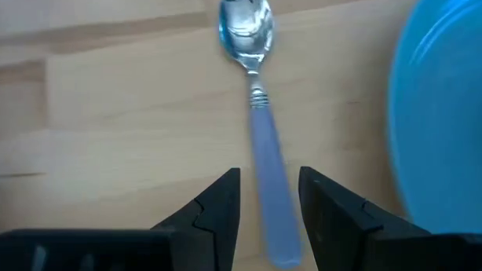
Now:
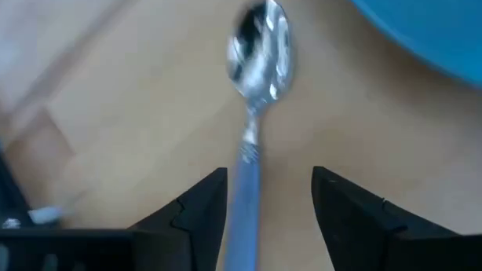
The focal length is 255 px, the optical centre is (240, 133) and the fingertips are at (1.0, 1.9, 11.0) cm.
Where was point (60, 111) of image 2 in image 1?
[57, 73]
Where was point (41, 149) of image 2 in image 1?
[10, 99]
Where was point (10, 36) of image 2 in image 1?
out of view
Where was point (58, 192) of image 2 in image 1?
out of view
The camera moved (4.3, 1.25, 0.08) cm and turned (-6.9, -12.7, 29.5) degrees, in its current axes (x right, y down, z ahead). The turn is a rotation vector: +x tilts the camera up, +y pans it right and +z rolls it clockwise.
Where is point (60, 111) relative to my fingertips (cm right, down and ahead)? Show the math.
In image 1: (57, 73)
Lens distortion: small
Corrected for the turn = (57, 73) rotated by (6.9, 12.7, -29.5) degrees = (116, 126)
Parallax in x = 116 - 60 = 56 px
Pixels from centre = 116 - 240 = -124 px
Depth = (focal length × move right - pixels from centre × move ahead) / parallax = (255 × 4.3 - (-124) × 0.08) / 56 = (1096.5 - (-9.92)) / 56 = 1106.42 / 56 = 19.8 cm
Right of the camera ≈ -14.2 cm
Down from the camera ≈ -1.8 cm
Offset = (right, down, depth) - fingertips = (-14.2, -1.8, 19.8) - (1.0, 1.9, 11.0) = (-15.2, -3.7, 8.8) cm
Would the fingertips close on that exact spot? no
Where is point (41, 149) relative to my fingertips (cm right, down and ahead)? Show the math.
In image 1: (10, 99)
Lens distortion: small
Corrected for the turn = (10, 99) rotated by (6.9, 12.7, -29.5) degrees = (99, 164)
Parallax in x = 99 - 41 = 58 px
Pixels from centre = 99 - 240 = -141 px
Depth = (focal length × move right - pixels from centre × move ahead) / parallax = (255 × 4.3 - (-141) × 0.08) / 58 = (1096.5 - (-11.28)) / 58 = 1107.78 / 58 = 19.1 cm
Right of the camera ≈ -15.1 cm
Down from the camera ≈ 1.2 cm
Offset = (right, down, depth) - fingertips = (-15.1, 1.2, 19.1) - (1.0, 1.9, 11.0) = (-16.1, -0.7, 8.1) cm
Would the fingertips close on that exact spot? no
